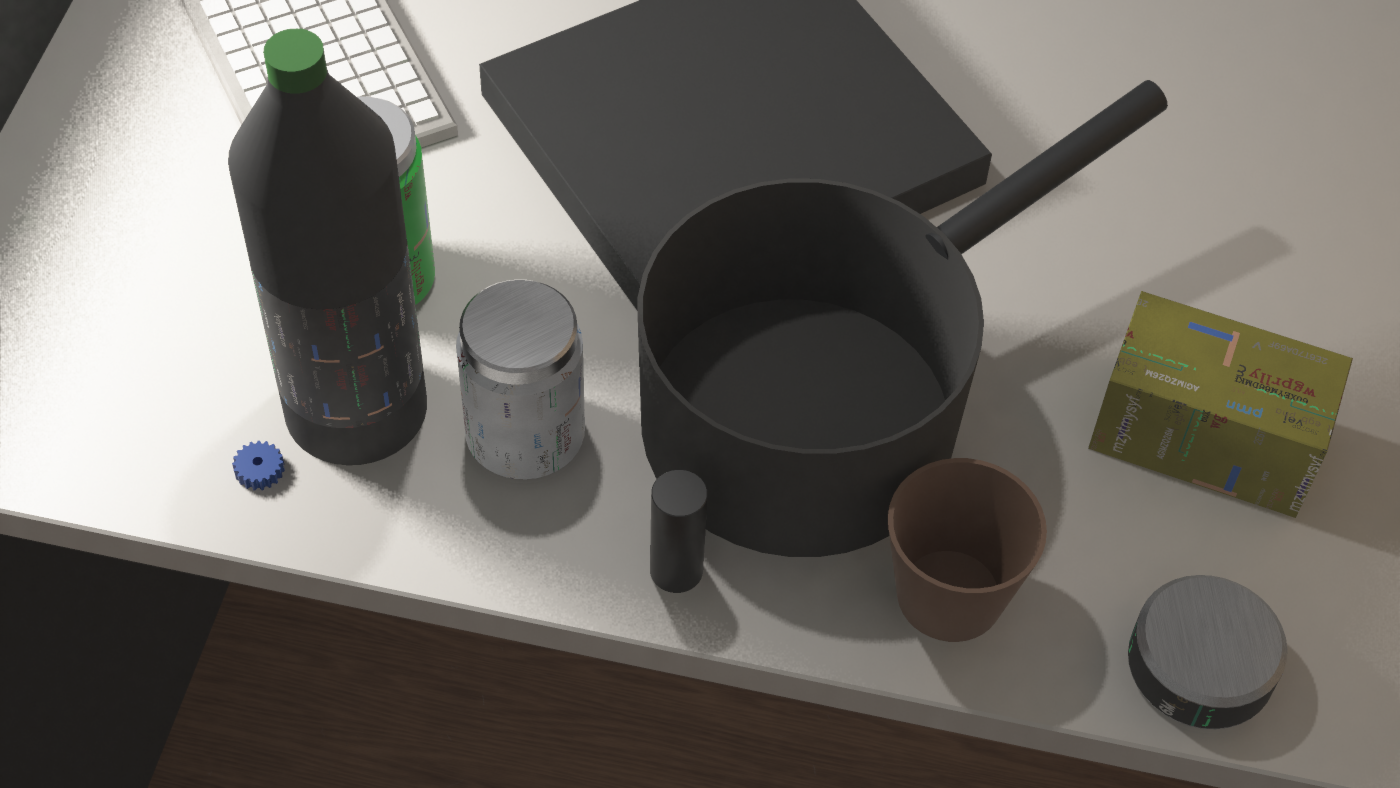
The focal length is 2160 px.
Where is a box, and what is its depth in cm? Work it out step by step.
Position in the image: (1221, 404)
Endpoints: (1114, 368), (1329, 439)
Apparent span = √((1329 - 1114)² + (439 - 368)²) = 226 px
Actual span ≈ 13.0 cm
Distance = focal length × actual span / apparent span = 2160 × 13.0 / 226 = 124.2 cm
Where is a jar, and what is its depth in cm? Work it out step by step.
Position in the image: (521, 379)
Endpoints: (460, 381), (583, 376)
Apparent span = √((583 - 460)² + (381 - 376)²) = 123 px
Actual span ≈ 7.1 cm
Distance = focal length × actual span / apparent span = 2160 × 7.1 / 123 = 124.7 cm
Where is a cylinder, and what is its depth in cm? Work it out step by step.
Position in the image: (678, 530)
Endpoints: (651, 530), (704, 532)
Apparent span = √((704 - 651)² + (532 - 530)²) = 53 px
Actual span ≈ 3.0 cm
Distance = focal length × actual span / apparent span = 2160 × 3.0 / 53 = 122.3 cm
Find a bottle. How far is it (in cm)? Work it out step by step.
Position in the image: (329, 258)
Endpoints: (250, 263), (405, 229)
Apparent span = √((405 - 250)² + (263 - 229)²) = 159 px
Actual span ≈ 8.6 cm
Distance = focal length × actual span / apparent span = 2160 × 8.6 / 159 = 116.8 cm
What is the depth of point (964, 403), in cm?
125.0
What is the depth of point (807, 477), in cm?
120.8
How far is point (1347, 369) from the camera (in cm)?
128.3
